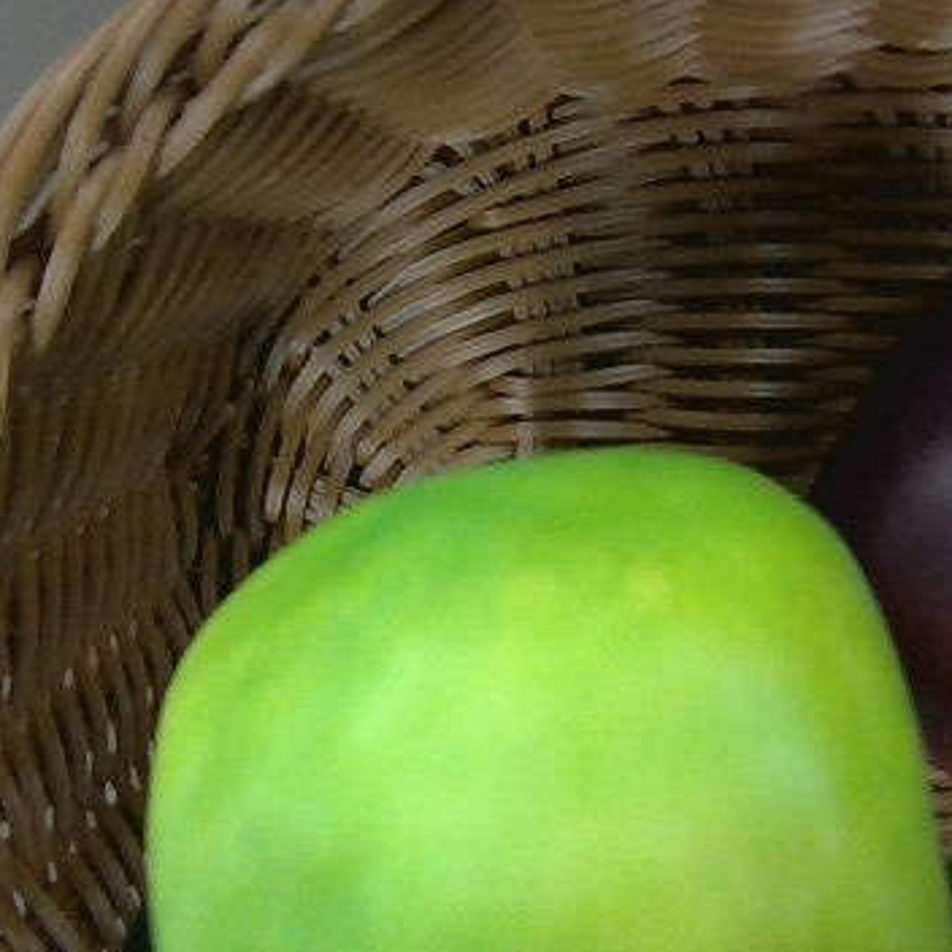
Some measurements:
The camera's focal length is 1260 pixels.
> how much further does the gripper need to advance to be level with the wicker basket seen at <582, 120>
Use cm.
5.2
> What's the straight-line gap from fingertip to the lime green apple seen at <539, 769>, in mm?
51
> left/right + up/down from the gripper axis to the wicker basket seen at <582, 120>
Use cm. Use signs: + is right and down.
(0.9, -10.2)
